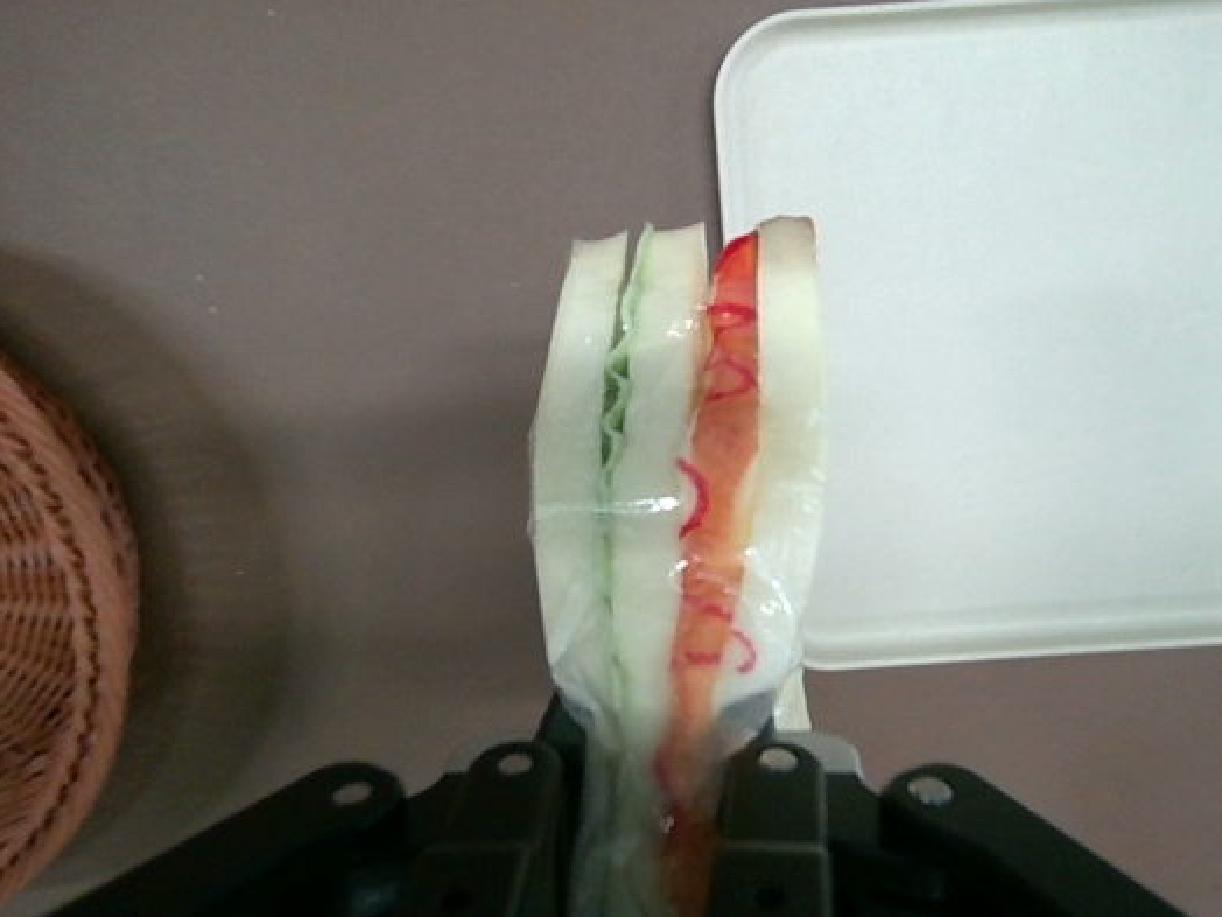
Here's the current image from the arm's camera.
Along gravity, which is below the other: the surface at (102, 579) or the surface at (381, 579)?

surface at (381, 579)

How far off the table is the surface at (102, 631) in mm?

61

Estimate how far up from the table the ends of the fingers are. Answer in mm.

219

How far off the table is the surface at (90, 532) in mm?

61

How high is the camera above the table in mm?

371

